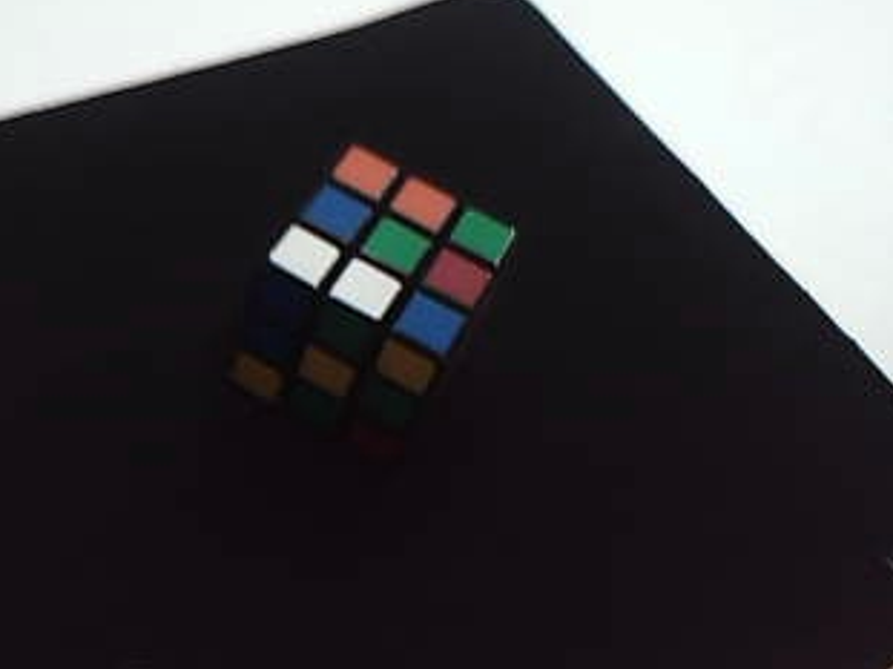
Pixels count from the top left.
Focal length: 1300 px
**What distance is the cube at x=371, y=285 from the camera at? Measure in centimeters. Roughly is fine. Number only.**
35

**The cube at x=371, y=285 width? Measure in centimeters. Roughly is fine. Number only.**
6

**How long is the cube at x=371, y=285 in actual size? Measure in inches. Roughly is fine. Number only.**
3

